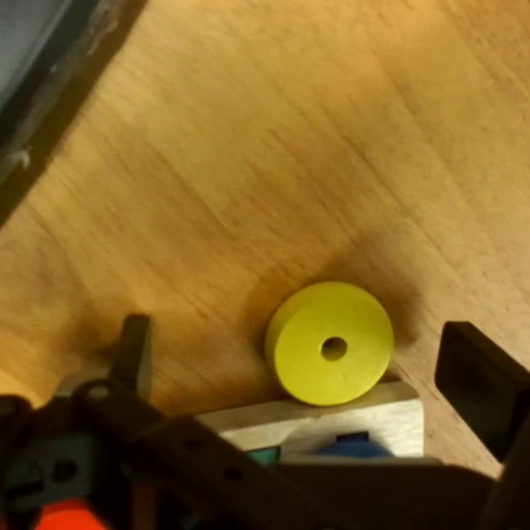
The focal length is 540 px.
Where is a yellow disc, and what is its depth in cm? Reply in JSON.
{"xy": [329, 333], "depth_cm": 15.5}
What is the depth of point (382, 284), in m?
0.163
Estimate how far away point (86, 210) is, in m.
0.146
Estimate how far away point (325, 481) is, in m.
0.091
